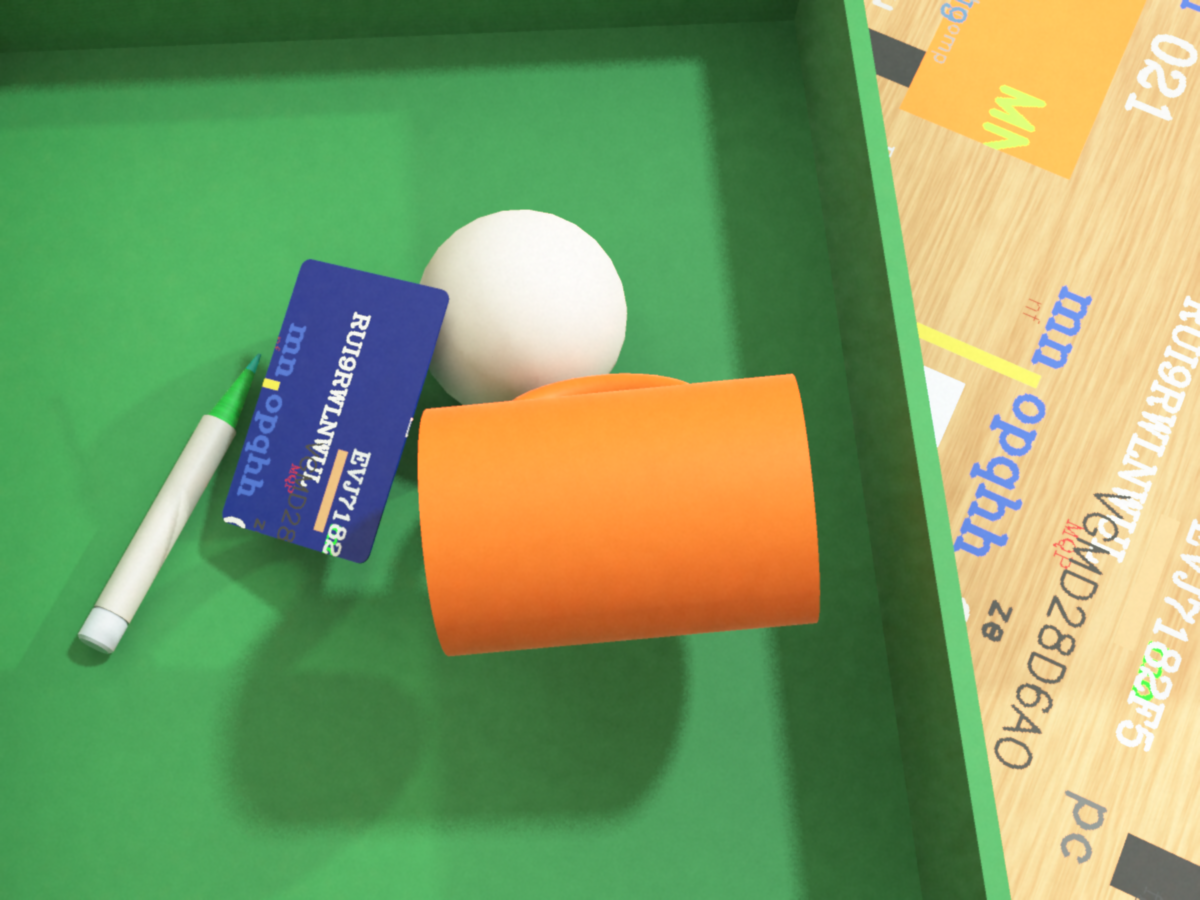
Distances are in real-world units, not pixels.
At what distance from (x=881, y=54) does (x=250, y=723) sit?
0.327 meters

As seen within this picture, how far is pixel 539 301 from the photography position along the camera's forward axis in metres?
0.529

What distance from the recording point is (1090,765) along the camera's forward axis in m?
0.552

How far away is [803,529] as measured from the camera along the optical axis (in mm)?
449

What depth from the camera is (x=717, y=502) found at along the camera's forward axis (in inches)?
17.69

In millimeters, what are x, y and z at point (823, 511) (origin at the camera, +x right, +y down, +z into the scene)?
(72, 20, 577)

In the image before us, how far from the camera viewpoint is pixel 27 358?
1.919 feet

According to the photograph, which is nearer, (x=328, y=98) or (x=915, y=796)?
(x=915, y=796)

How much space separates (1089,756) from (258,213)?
327 millimetres

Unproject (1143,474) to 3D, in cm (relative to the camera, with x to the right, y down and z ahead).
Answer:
(18.0, 0.8, 59.0)

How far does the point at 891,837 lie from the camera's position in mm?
537

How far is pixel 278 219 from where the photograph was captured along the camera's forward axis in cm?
60.9

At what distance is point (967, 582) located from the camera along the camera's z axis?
22.55 inches

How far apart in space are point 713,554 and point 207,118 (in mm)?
278

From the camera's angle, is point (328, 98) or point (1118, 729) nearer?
point (1118, 729)

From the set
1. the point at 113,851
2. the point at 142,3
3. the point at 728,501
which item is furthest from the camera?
the point at 142,3

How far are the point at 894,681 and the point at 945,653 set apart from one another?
0.213ft

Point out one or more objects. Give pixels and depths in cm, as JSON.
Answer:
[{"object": "marker", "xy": [166, 518], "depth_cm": 55.4}, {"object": "mug", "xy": [618, 513], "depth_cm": 45.0}]
